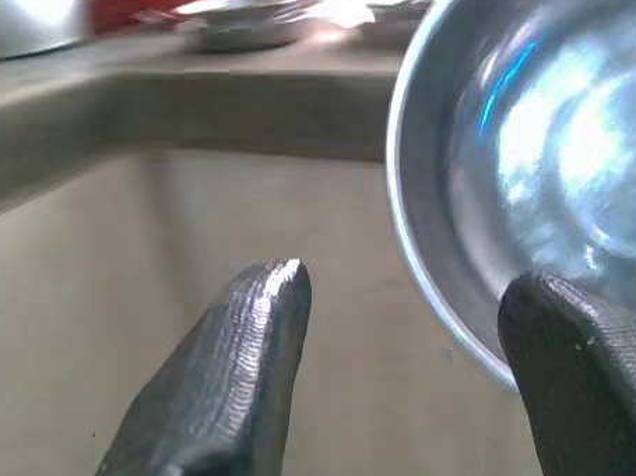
far object the surface at (551, 4) vs the surface at (87, 24): the surface at (87, 24)
greater camera distance (the bowl located at (628, 166), the surface at (397, 475)): the surface at (397, 475)
depth reading for the surface at (162, 380): 0.07 metres
the surface at (200, 4) farther than the surface at (614, 143) by: 0.56 metres
the surface at (378, 458) distance from viewpoint: 0.77 metres
Euclidean distance the surface at (397, 475) to the bowl located at (628, 166): 0.70 metres
